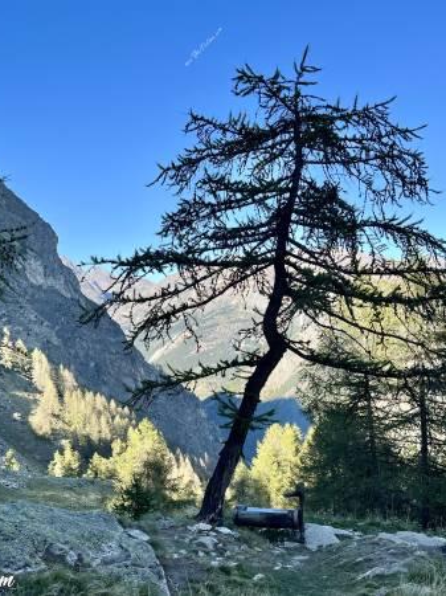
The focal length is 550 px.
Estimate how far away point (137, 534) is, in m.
8.859
